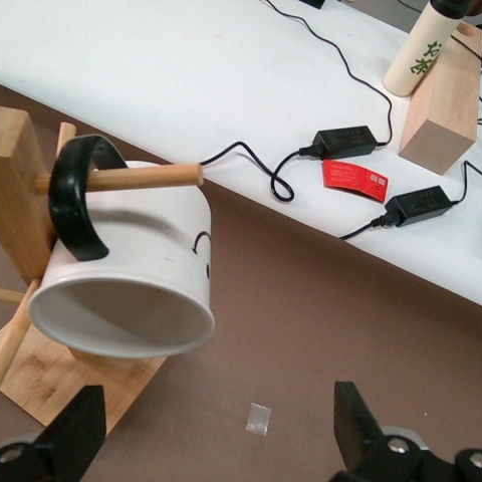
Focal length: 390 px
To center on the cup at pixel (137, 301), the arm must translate left.
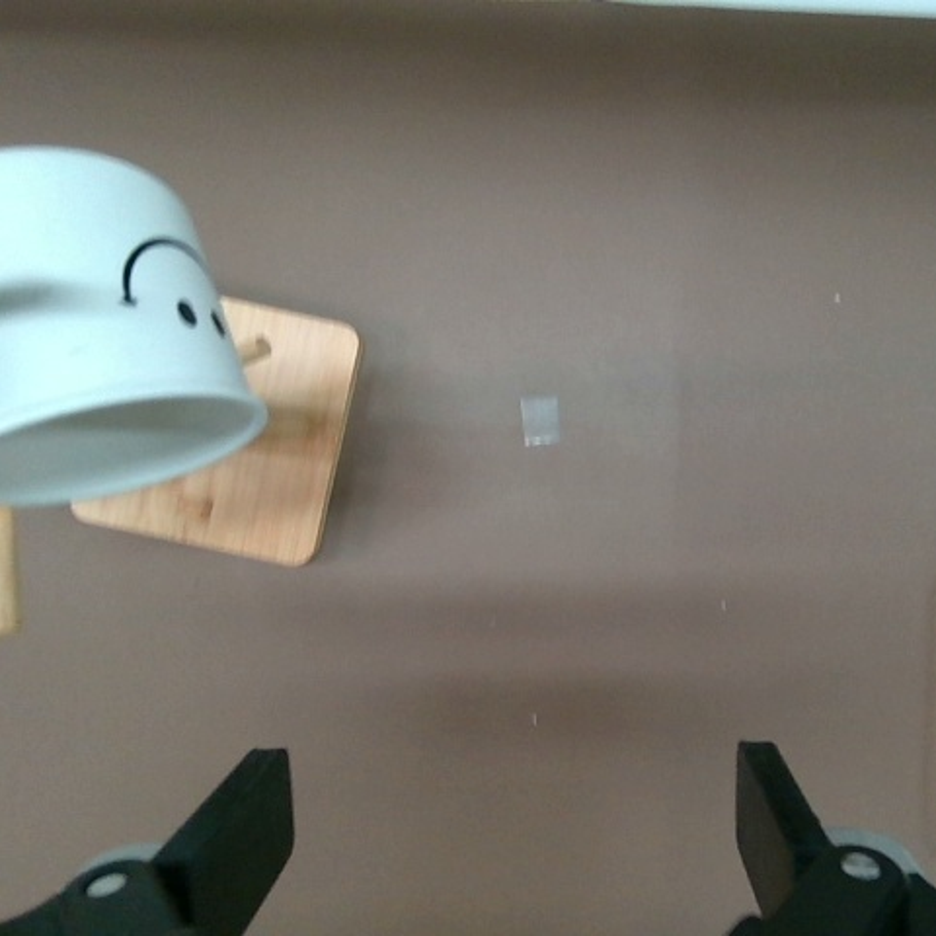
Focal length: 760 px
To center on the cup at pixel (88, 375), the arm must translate left.
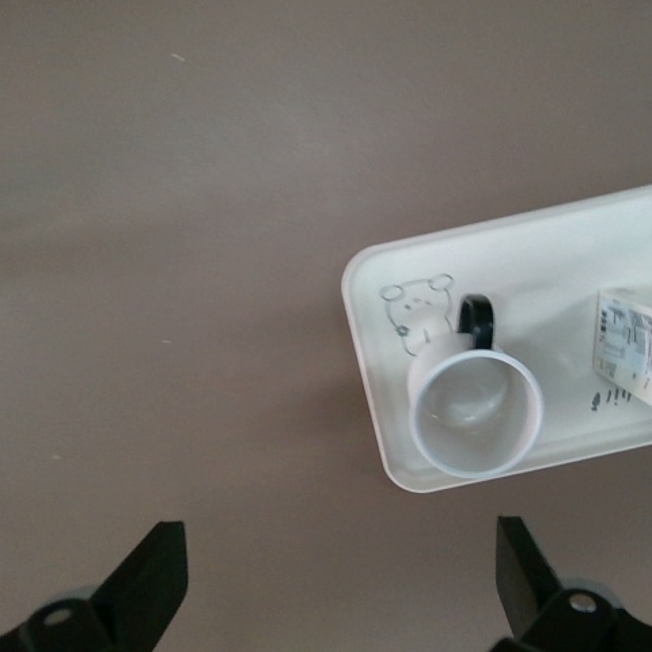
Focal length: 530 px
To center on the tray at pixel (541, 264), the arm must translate right.
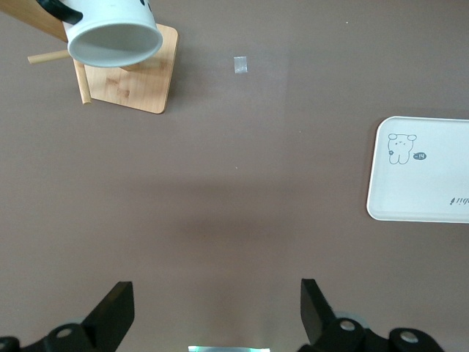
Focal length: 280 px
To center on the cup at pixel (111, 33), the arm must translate left.
